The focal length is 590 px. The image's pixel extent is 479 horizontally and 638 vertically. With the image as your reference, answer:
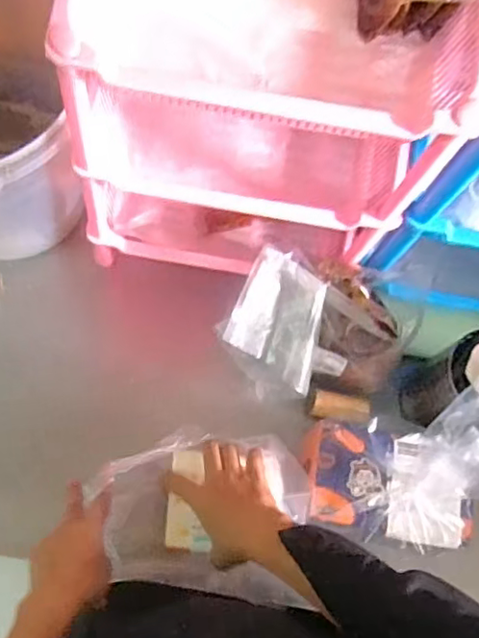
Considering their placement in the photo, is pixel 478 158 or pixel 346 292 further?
pixel 346 292

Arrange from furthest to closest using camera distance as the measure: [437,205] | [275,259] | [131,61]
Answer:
[275,259] → [437,205] → [131,61]

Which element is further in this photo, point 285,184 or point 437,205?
point 285,184

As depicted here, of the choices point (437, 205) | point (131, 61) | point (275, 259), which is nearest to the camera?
point (131, 61)

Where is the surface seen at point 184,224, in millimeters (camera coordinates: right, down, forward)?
(-72, -110, 756)

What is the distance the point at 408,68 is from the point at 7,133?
0.462m

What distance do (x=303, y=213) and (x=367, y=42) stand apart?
0.138 metres

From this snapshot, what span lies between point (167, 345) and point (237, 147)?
0.823 ft

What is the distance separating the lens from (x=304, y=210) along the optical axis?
0.594 m

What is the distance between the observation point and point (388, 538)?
62.2 cm

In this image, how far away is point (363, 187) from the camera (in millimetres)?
641

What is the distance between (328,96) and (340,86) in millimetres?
14

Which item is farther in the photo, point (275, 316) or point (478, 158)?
point (275, 316)

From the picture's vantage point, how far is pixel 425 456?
23.98 inches

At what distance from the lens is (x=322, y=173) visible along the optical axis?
0.647 metres

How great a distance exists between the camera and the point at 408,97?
507 millimetres

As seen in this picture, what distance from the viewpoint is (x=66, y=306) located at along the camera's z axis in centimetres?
73.5

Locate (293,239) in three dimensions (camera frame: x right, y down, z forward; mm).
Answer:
(62, -90, 767)

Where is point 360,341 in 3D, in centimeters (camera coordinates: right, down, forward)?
(12.9, 3.0, 67.7)

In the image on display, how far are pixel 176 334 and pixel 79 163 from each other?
27.9cm

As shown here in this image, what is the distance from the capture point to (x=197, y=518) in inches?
22.17

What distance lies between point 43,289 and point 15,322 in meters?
0.054

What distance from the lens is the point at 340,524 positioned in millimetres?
621
